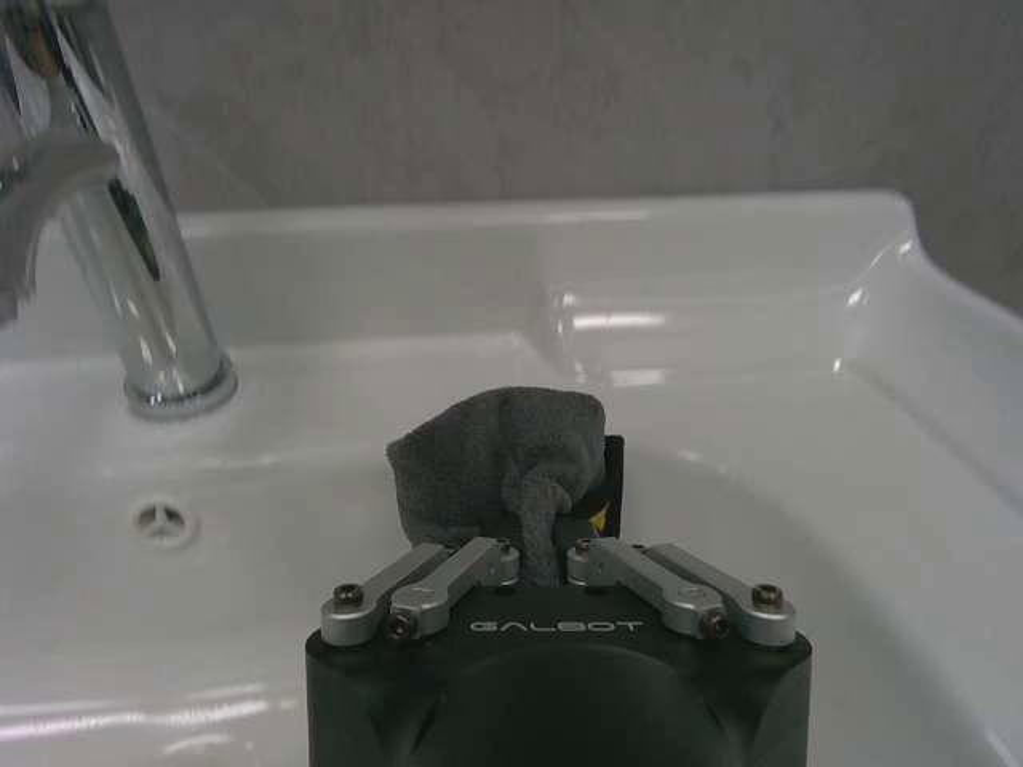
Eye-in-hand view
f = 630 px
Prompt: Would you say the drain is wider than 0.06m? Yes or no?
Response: no

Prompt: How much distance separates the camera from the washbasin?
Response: about 0.32m

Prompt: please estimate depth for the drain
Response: about 0.27m

